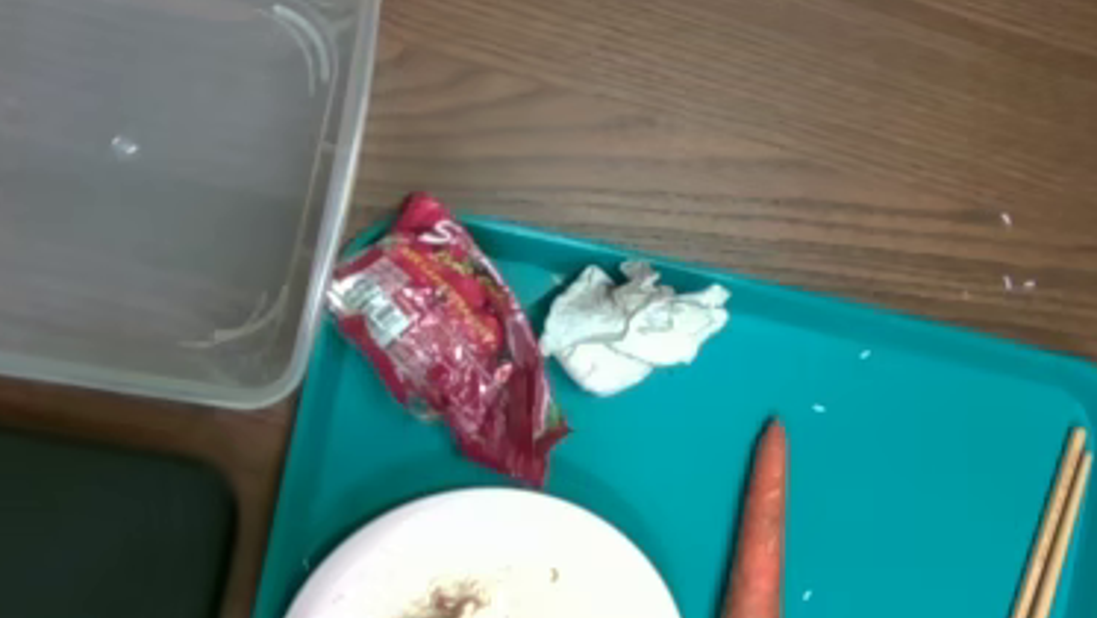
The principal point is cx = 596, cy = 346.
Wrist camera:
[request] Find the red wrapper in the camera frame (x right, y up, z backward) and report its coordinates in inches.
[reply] [-2.8, 0.7, -16.0]
